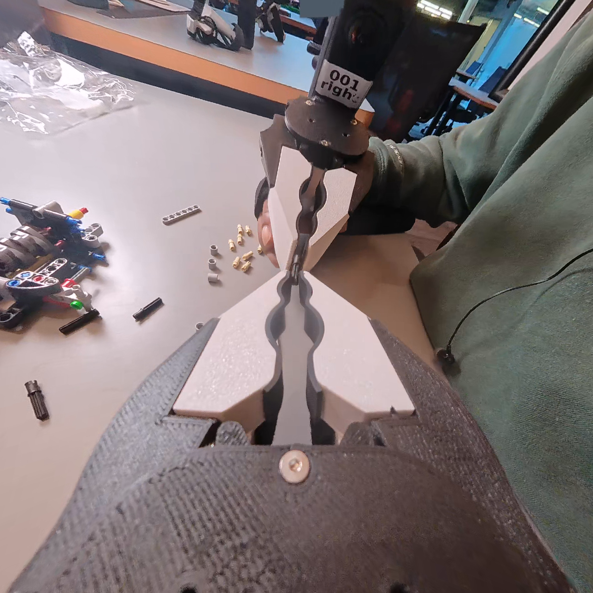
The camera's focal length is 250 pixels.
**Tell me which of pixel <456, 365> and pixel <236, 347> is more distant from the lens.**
pixel <456, 365>

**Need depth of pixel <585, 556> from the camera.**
about 14.4 centimetres

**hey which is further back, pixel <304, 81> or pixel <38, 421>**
pixel <304, 81>

